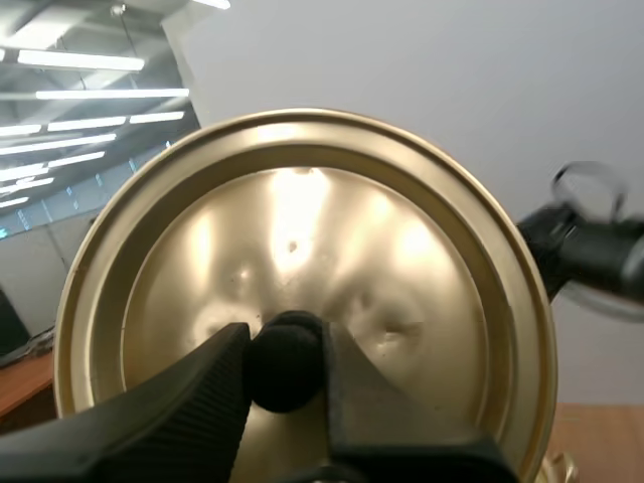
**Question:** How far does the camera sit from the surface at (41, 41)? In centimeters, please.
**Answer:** 311.9 cm

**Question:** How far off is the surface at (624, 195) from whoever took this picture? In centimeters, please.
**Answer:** 51.0 cm

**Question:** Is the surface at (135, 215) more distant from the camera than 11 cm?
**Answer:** yes

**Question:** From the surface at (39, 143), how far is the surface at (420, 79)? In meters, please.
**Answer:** 4.130 m

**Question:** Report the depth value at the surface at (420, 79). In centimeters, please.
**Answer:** 55.9 cm

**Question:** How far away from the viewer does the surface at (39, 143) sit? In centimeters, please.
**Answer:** 354.3 cm

